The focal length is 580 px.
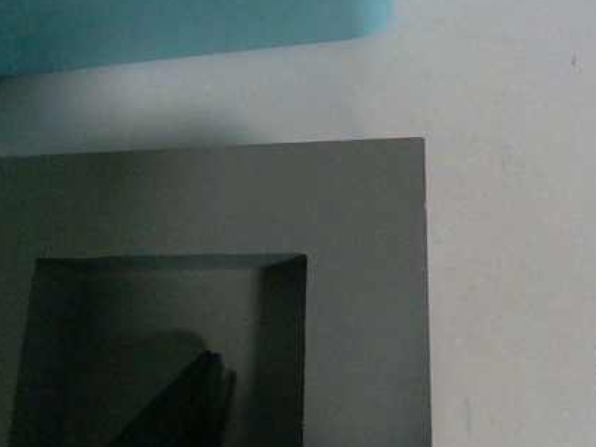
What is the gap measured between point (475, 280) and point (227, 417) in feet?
0.315

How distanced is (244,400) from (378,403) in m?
0.026

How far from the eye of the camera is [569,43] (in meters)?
0.182

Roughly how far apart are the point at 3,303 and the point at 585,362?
0.147 meters

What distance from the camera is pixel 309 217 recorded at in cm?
10.1

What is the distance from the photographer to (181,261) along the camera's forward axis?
0.346ft

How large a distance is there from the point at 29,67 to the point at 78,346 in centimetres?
13.0

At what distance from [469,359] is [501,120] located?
0.076 meters

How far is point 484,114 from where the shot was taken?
182mm

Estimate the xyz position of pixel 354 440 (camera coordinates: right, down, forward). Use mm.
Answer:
(9, 34, 90)

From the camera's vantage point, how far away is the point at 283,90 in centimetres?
19.8

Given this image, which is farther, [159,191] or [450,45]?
[450,45]

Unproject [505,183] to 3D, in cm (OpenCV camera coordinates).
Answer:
(6.5, -1.2, 17.5)

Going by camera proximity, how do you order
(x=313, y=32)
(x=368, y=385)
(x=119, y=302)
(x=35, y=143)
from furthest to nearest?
(x=35, y=143) > (x=313, y=32) > (x=119, y=302) > (x=368, y=385)

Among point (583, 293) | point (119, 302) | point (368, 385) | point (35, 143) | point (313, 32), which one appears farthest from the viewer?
point (35, 143)

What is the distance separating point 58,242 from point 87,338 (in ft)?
0.064

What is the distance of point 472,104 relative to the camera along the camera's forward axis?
18.3 cm

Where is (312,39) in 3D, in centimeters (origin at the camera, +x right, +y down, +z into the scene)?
(0.5, -6.1, 19.0)

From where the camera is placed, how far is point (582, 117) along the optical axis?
175mm

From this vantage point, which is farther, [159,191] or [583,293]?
[583,293]

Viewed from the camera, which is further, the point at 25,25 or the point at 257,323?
the point at 25,25

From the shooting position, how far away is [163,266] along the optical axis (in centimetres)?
10.9

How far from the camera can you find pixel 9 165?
111mm
